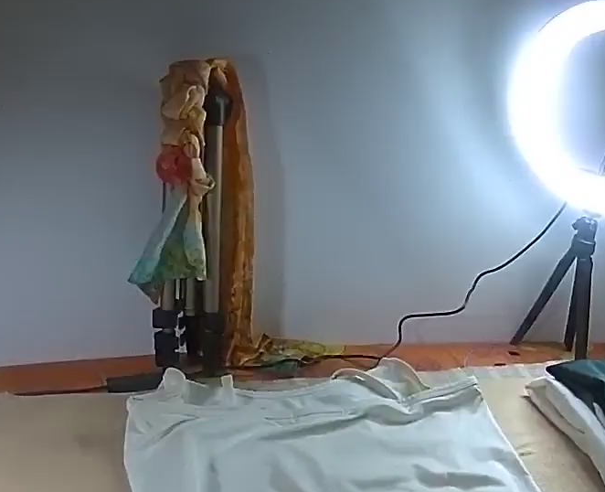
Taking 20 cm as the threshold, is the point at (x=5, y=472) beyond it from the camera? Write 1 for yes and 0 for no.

1

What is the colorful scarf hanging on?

The scarf is hanging on a folded tripod.

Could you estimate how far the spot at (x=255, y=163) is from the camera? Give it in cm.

61.8

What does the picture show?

A white garment lies on a tan surface in front of a folded tripod draped with a colorful scarf, with a lit ring light on a small black tripod to the right.

